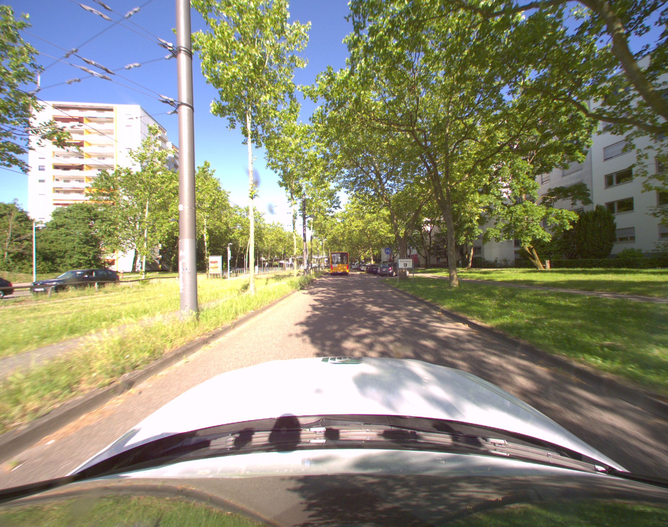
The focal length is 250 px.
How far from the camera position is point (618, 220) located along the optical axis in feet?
79.0

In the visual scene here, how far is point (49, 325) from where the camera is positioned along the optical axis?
18.0 feet

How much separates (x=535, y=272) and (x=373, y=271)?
18223mm

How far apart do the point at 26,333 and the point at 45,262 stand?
139 feet

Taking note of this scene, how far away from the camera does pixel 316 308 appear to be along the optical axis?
8.50 meters

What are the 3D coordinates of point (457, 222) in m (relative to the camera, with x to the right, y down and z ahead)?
(11.34, -3.72, 23.90)

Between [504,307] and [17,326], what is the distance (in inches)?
436

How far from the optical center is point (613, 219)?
2206 centimetres

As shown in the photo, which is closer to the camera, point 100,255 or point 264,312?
point 264,312

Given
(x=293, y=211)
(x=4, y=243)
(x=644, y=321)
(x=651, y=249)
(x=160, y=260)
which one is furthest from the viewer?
(x=160, y=260)

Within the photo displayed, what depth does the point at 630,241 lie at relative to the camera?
76.1 ft

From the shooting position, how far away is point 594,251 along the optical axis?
2267cm

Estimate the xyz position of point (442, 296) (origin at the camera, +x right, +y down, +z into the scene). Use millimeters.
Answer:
(3680, 1226, 8896)

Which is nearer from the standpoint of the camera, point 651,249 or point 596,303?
point 596,303

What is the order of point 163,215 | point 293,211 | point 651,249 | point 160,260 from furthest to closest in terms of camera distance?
point 160,260 > point 163,215 > point 651,249 > point 293,211

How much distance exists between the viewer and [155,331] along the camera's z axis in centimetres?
444

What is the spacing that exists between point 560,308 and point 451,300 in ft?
8.93

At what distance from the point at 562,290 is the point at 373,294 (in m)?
7.59

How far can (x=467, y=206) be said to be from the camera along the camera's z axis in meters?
16.0

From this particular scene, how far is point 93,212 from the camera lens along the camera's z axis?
3897 centimetres

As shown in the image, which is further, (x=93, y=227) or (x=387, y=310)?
(x=93, y=227)

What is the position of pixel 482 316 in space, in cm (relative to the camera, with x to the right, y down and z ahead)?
(344, 129, 598)

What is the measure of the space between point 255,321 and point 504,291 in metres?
9.98
